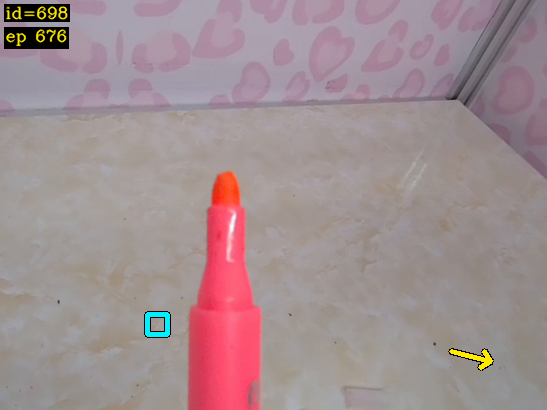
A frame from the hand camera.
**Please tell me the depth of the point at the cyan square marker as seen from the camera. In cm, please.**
34.6 cm.

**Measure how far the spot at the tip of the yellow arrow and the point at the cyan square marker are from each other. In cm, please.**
30.7 cm.

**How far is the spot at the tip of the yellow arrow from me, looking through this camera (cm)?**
41.9 cm.

